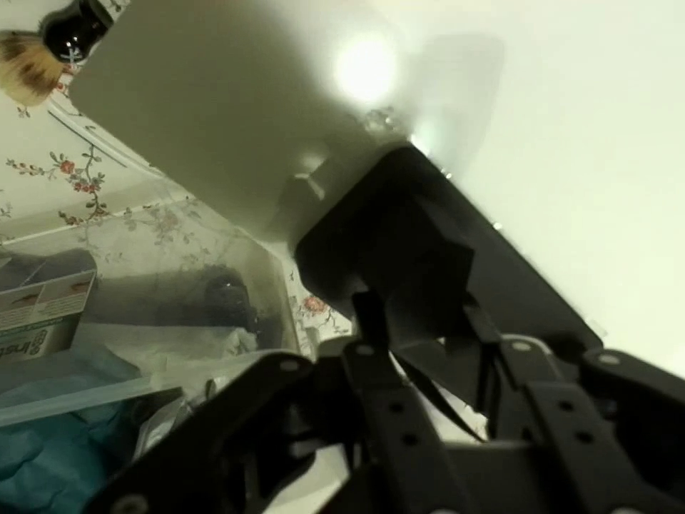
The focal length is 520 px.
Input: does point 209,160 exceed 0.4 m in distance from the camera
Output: no
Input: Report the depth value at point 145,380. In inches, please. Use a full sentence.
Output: Looking through the camera, point 145,380 is about 14.2 in away.
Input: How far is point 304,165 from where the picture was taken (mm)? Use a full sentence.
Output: Point 304,165 sits 188 mm from the camera.
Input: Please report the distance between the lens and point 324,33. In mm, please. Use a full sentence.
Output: Looking through the camera, point 324,33 is about 167 mm away.
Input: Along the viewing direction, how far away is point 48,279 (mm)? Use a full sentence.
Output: Point 48,279 lies at roughly 503 mm from the camera.
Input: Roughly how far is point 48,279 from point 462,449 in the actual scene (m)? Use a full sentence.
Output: As the crow flies, point 48,279 to point 462,449 is 0.512 m.
